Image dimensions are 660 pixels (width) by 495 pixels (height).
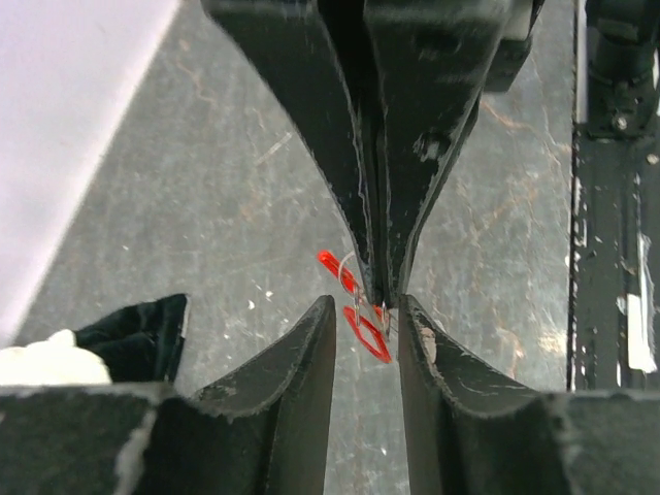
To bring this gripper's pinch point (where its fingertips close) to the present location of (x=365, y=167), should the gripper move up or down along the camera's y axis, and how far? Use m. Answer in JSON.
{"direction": "up", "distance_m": 0.039}

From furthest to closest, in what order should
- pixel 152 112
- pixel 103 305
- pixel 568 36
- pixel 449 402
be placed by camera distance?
1. pixel 152 112
2. pixel 103 305
3. pixel 568 36
4. pixel 449 402

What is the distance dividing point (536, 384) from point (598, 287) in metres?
0.114

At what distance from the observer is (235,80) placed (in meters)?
0.734

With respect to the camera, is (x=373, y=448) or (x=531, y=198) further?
(x=531, y=198)

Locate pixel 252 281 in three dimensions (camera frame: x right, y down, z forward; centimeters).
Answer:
(-9.4, 4.1, 55.6)

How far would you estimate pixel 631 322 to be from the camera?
39.0 centimetres

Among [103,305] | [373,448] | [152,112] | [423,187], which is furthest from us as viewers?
[152,112]

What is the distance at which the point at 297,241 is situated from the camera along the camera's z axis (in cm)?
55.9

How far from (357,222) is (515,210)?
1.317 ft

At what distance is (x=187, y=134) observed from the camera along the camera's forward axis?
71.4 cm

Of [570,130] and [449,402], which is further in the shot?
[570,130]

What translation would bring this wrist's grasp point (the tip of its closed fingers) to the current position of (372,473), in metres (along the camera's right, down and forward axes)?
(0.029, 0.195, 0.268)

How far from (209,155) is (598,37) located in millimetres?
528

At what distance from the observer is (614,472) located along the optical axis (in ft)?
0.093

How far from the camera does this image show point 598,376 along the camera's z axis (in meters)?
0.383

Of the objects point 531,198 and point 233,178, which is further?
point 233,178

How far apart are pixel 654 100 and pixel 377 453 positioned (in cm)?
48.2

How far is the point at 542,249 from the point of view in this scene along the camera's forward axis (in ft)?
1.475

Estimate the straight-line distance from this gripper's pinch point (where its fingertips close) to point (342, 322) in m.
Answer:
0.353

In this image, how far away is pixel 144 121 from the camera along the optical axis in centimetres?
76.5

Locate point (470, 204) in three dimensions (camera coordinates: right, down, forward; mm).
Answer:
(162, -49, 500)

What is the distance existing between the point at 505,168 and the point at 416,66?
470 mm

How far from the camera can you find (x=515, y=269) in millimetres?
451

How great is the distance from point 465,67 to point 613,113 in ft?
1.673

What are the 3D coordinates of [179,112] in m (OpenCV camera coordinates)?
(-0.241, -0.218, 0.744)

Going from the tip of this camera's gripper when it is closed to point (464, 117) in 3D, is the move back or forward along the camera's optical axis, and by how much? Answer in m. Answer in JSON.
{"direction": "back", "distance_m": 0.058}
